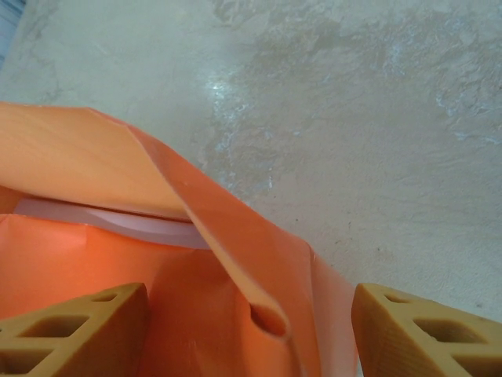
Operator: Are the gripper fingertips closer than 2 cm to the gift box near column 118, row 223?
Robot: nope
